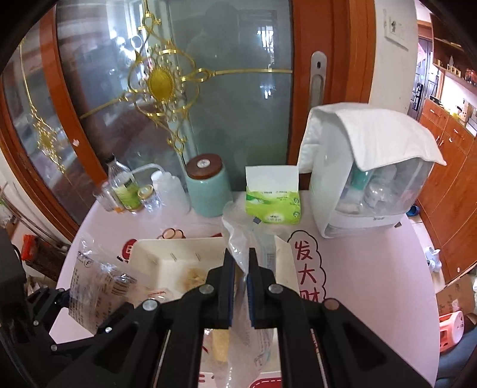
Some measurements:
Can you confirm whether the green tissue pack is wider than 20 centimeters? True or false?
Answer:
False
In the image, is the wooden lid up or down from the tray seen at x=152, y=254?
Answer:
up
Along the horizontal axis of the image, is the cloth seen at x=381, y=139 left or right of the green tissue pack?
Answer:
right
Which way along the image's horizontal axis does the wooden lid need to go to meet the cloth seen at x=381, y=139? Reply with left or right.
Answer:
right
What camera-frame translation would place the tray seen at x=152, y=254 exactly where the green tissue pack seen at x=273, y=206 is (left/right, up/down, forward/back)? Use centimeters. Count right and up and forward as positive.
Answer:
(+27.0, +10.7, +3.5)
To get the tray seen at x=152, y=254 over to the cloth seen at x=381, y=139, would it have to move closer to the camera or farther from the camera?
Answer:
closer
Thinking about the cloth seen at x=381, y=139, would the wooden lid need to go farther away from the camera or closer to the camera to end up in the same spot?
Answer:
closer
